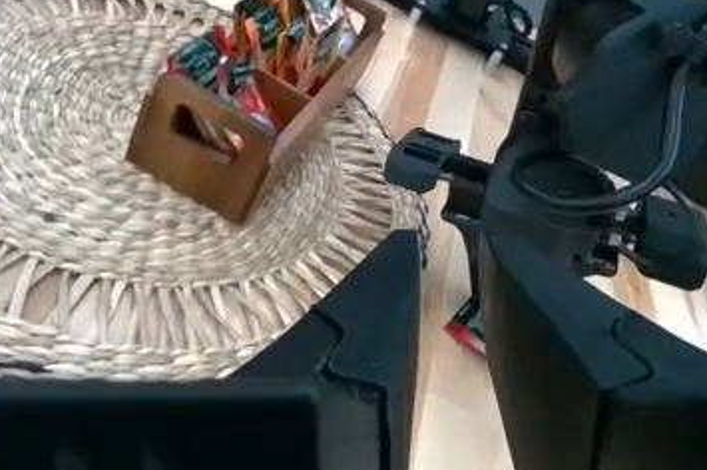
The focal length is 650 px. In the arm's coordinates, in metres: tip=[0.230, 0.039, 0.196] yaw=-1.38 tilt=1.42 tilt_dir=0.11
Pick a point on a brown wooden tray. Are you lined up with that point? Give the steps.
Brown wooden tray: at (247, 126)
Spot straight below the gripper: below the picture
Offset right in the picture ≈ -0.041 m
Offset up in the picture ≈ 0.219 m
Picture right, in the arm's axes = (cos(yaw), sin(yaw)) = (cos(-1.38), sin(-1.38)) = (0.190, -0.982)
Picture up, in the arm's axes = (-sin(yaw), cos(yaw)) = (0.982, 0.190)
Move = offset right × picture right + offset up × picture up = -0.041 × (0.190, -0.982) + 0.219 × (0.982, 0.190) = (0.207, 0.082) m
Goal = tip + move = (0.230, 0.039) + (0.207, 0.082) = (0.437, 0.121) m
Distance to move = √(0.207² + 0.082²) = 0.223 m
Lined up (within 0.02 m)? 0.223 ≥ 0.02, so no
